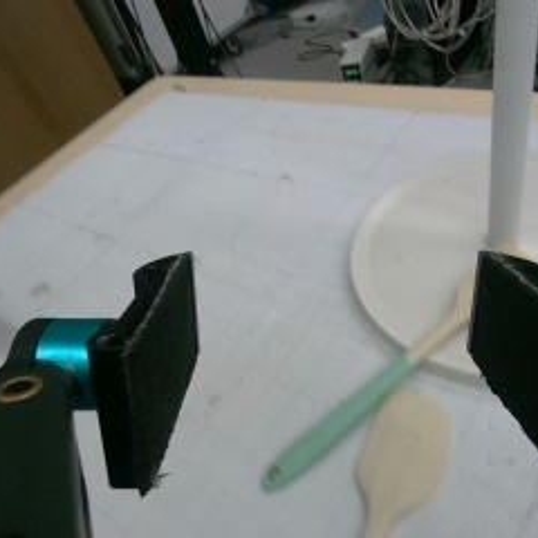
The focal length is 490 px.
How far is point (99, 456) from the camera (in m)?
0.311
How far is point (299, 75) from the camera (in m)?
2.080
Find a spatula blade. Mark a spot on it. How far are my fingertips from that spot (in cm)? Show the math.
Where the fingertips would meet: pixel (323, 296), depth ≈ 11.2 cm
Spatula blade: pixel (402, 456), depth ≈ 25.6 cm
Ahead = object depth - fingertip depth = 25.6 - 11.2 = 14.4 cm
Right of the fingertips ≈ 5.3 cm
Down from the fingertips ≈ 9.2 cm
Straight-line distance = sqrt(ahead^2 + right^2 + down^2) = sqrt(14.4^2 + 5.3^2 + 9.2^2) = 17.9 cm
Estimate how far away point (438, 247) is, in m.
0.335
